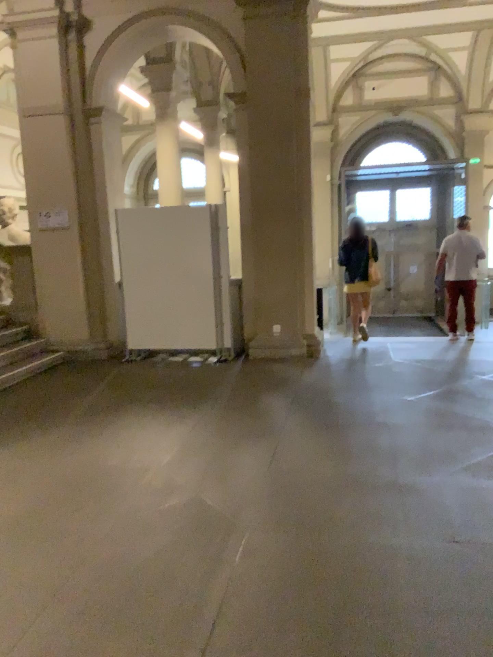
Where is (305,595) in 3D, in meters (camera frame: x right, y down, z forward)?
(0.24, 1.13, 2.30)

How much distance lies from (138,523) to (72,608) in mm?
691

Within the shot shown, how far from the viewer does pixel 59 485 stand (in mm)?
3465

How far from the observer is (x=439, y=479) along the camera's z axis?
330 cm

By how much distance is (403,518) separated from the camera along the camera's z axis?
2.88 m

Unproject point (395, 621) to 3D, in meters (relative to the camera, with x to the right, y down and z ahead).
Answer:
(0.58, 1.15, 2.13)

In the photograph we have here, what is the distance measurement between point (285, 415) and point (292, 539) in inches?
76.4

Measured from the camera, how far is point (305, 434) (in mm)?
4195

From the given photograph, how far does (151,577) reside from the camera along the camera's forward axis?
247cm

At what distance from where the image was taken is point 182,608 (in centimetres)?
226

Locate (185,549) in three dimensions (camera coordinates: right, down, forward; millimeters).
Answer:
(-307, 1093, 2688)

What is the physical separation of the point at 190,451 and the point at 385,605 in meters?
1.98

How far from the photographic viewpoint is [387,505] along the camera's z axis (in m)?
3.02

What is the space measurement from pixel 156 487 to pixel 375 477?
1.35 m

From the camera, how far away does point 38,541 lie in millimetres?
2799

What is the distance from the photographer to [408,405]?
15.5 feet
